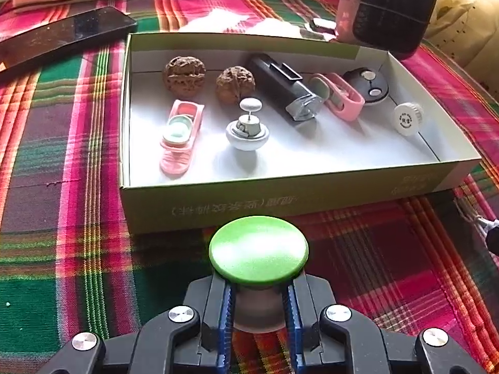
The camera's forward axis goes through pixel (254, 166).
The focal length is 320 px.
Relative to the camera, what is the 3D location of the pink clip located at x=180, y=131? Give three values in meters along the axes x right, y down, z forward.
(-0.040, -0.021, 0.163)
